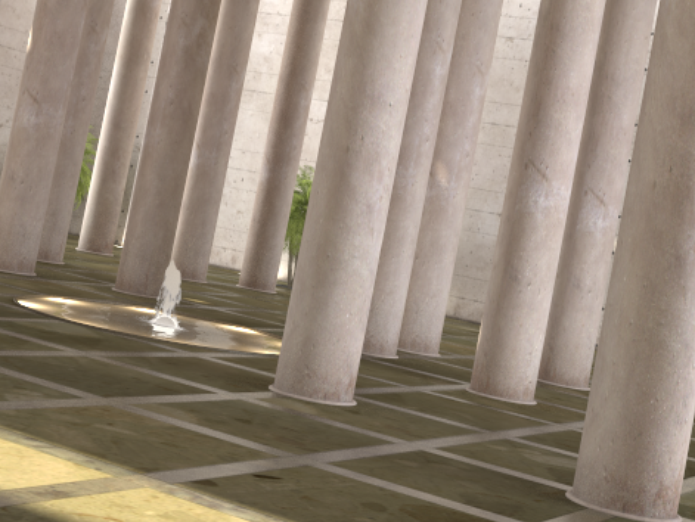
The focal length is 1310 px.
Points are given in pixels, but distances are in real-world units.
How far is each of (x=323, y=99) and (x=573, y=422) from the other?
64.2 ft

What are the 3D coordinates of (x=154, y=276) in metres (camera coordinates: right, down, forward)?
(-3.10, 0.24, 21.08)

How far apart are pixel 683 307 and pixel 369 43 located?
4.46 m

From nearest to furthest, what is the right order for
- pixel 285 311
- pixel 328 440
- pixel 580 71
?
pixel 328 440
pixel 580 71
pixel 285 311

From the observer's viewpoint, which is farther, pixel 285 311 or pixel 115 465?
pixel 285 311

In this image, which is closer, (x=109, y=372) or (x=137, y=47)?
(x=109, y=372)

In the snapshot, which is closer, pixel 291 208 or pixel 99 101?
pixel 291 208

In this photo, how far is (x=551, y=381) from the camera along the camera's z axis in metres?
19.3

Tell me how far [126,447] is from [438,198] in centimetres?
1173

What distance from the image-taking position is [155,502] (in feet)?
24.6

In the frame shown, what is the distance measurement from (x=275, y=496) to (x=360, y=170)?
507 cm

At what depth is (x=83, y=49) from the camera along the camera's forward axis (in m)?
24.4

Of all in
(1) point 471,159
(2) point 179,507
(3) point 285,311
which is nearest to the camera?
(2) point 179,507

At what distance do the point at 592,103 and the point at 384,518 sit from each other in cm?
1221

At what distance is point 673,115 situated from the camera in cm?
977

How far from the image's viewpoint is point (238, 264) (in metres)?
34.4

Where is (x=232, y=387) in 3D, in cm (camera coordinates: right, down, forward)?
(-110, 120, 1269)

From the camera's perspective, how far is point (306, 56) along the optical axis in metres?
27.9

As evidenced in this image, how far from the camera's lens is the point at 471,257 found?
31.1 metres

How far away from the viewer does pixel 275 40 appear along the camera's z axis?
1349 inches

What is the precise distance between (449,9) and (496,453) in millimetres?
8554

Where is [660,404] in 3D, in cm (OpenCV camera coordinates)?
(231, 106, 976)

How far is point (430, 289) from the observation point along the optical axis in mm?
20065
